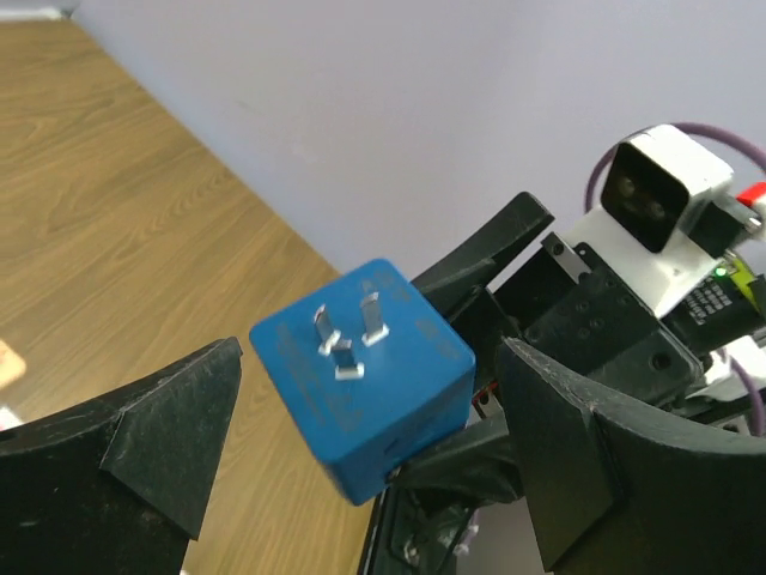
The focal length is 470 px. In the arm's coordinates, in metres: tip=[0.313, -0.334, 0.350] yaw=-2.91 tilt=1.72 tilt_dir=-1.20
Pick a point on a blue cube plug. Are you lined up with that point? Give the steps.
Blue cube plug: at (371, 371)
Where the gripper would land if lowered vertically: (361, 350)
Offset right in the image ≈ 0.005 m
Offset up in the image ≈ -0.006 m
Image right, in the arm's axes = (cos(yaw), sin(yaw)) = (cos(-2.91), sin(-2.91)) = (-0.973, -0.230)
Image up, in the arm's axes = (-sin(yaw), cos(yaw)) = (0.230, -0.973)
Move = offset right * image right + offset up * image up = 0.005 * (-0.973, -0.230) + (-0.006) * (0.230, -0.973) = (-0.006, 0.005) m
New position = tip + move = (0.313, -0.334) + (-0.006, 0.005) = (0.307, -0.329) m
Distance to move = sqrt((-0.006)^2 + 0.005^2) = 0.008 m
Lined up (within 0.02 m)? 0.008 < 0.02, so yes
